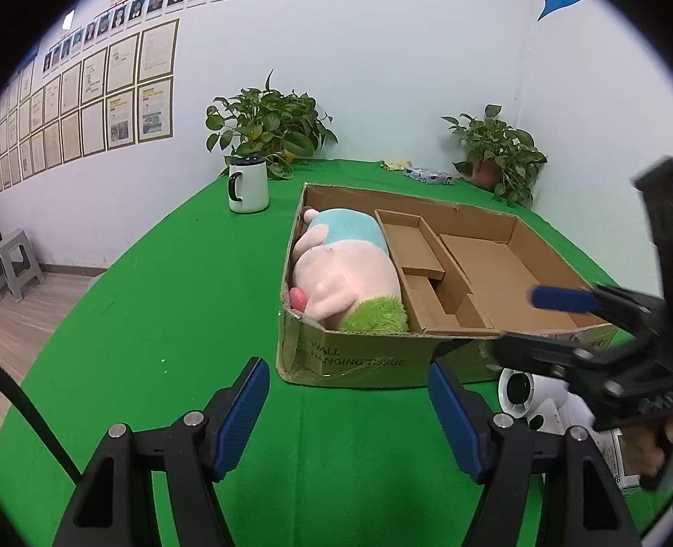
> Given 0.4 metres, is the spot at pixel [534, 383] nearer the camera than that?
yes
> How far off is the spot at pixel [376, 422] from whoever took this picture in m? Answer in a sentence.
The camera sees the spot at pixel [376, 422] at a depth of 0.21 metres.
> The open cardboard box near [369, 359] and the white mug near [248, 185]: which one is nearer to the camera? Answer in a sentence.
Between the open cardboard box near [369, 359] and the white mug near [248, 185], the one more in the foreground is the open cardboard box.
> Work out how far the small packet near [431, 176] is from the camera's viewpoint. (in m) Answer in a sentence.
The small packet near [431, 176] appears at a camera distance of 0.95 metres.
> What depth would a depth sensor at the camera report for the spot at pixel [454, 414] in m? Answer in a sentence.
The camera is separated from the spot at pixel [454, 414] by 0.08 metres.
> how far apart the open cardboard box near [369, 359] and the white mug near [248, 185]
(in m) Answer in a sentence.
The distance separating the open cardboard box near [369, 359] and the white mug near [248, 185] is roughly 0.45 metres.
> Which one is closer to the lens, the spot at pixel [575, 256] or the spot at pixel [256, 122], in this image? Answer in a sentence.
Between the spot at pixel [575, 256] and the spot at pixel [256, 122], the one that comes first in depth is the spot at pixel [575, 256].
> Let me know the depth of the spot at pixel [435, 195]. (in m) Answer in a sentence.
Looking through the camera, the spot at pixel [435, 195] is about 0.83 metres away.
